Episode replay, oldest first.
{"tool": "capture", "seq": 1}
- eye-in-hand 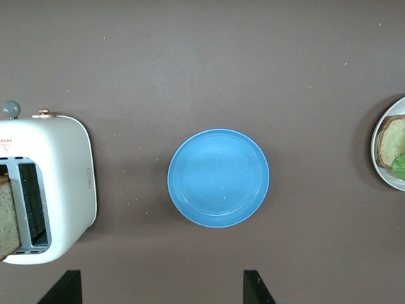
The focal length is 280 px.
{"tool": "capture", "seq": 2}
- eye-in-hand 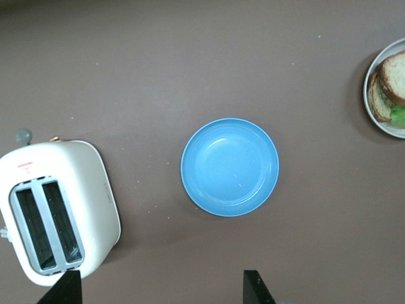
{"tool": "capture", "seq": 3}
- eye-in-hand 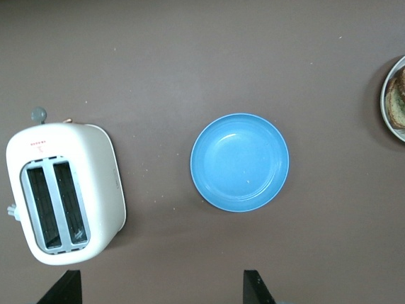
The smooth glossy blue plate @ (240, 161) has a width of 20.0 cm.
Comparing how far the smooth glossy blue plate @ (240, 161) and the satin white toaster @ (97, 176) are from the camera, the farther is the smooth glossy blue plate.
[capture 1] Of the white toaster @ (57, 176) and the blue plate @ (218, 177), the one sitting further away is the blue plate.
